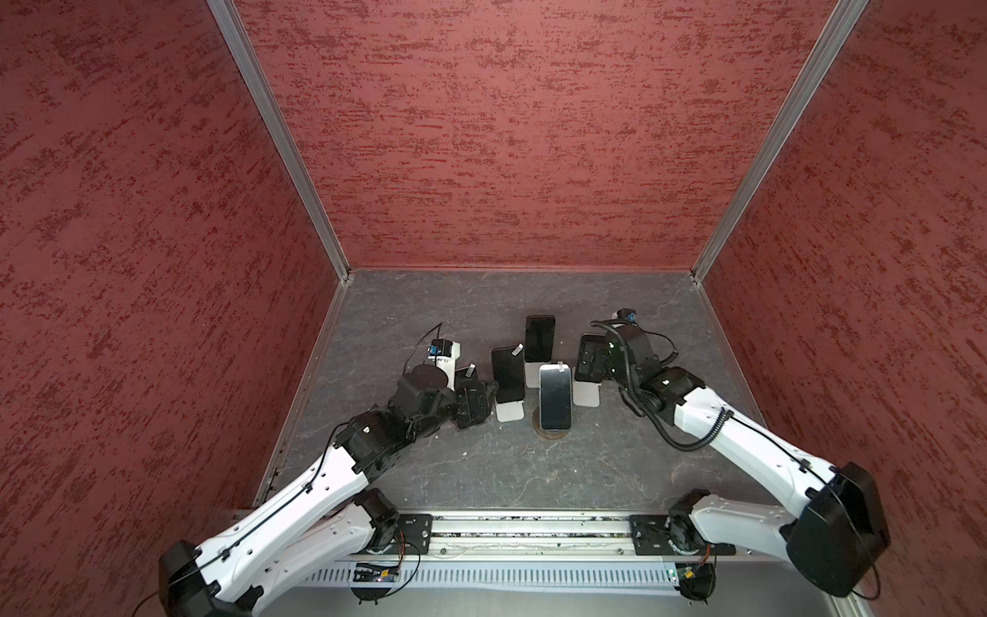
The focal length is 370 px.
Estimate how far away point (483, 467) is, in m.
0.845
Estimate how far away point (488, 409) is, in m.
0.666
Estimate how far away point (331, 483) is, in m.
0.475
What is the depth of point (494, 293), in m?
1.182
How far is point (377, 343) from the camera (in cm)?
105.6
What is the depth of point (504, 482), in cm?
82.5
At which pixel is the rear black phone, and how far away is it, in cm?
(539, 328), 107.3 cm
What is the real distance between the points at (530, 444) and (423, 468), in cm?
25.1
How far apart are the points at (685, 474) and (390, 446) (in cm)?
68.2
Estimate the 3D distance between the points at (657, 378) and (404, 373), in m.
0.398
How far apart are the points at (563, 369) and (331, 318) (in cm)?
75.4
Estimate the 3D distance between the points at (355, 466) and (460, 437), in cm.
42.0
